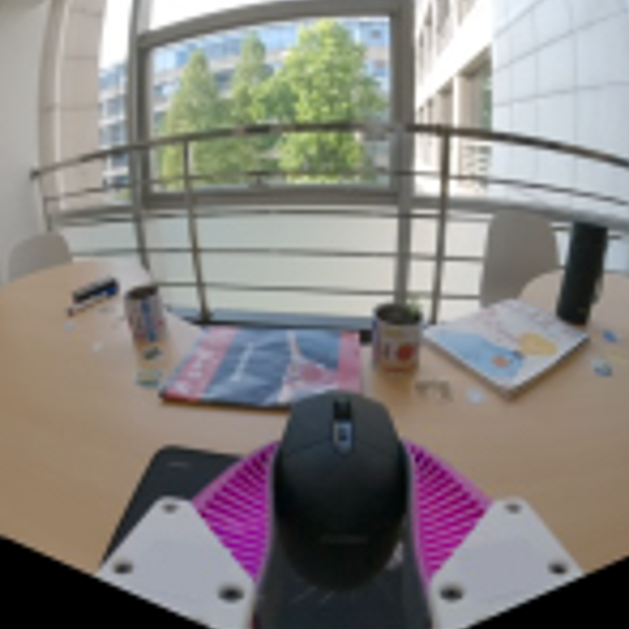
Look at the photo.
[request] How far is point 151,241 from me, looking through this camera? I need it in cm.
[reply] That's 209.9 cm.
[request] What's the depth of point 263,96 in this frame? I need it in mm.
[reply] Roughly 1681 mm.
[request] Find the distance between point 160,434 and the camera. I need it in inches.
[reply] Its depth is about 16.9 in.
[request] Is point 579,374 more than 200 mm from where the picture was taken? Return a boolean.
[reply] true
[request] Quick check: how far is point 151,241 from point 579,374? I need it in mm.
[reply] Around 2213 mm, point to point.
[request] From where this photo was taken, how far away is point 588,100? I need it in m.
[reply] I'd estimate 1.868 m.
